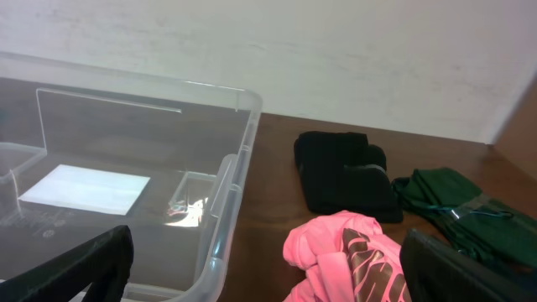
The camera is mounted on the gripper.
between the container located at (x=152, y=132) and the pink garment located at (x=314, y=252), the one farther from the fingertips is the container.
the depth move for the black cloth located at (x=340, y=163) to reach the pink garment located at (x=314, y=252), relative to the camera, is closer
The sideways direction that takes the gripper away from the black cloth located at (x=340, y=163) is left.
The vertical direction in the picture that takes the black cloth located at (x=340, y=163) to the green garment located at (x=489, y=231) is down.
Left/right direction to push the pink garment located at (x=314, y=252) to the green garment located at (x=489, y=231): right.
